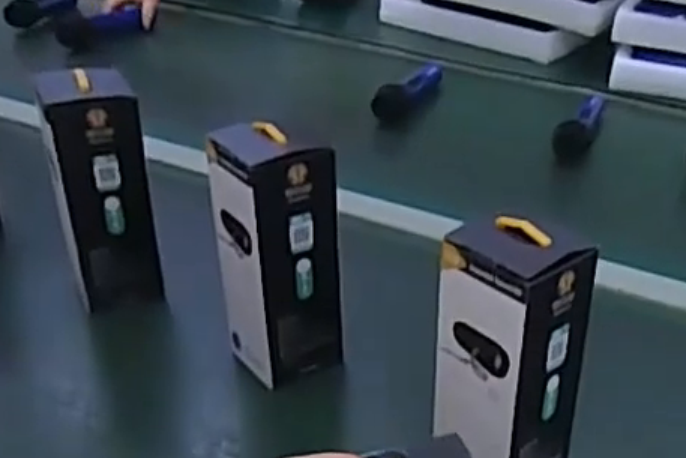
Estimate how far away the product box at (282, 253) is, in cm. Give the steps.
Opposite edges: (263, 121), (295, 379)
Physical span parallel to the image plane ≈ 21.3 cm
Span in pixels = √((295 − 263)² + (379 − 121)²) = 260 px
Focal length ≈ 890 px
Depth = focal length × physical span / span in pixels = 890 × 21.3 / 260 = 72.9 cm
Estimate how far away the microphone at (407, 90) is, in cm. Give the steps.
Opposite edges: (370, 109), (443, 73)
Physical span parallel to the image plane ≈ 12.0 cm
Span in pixels = √((443 − 370)² + (109 − 73)²) = 81 px
Depth = focal length × physical span / span in pixels = 890 × 12.0 / 81 = 131.9 cm
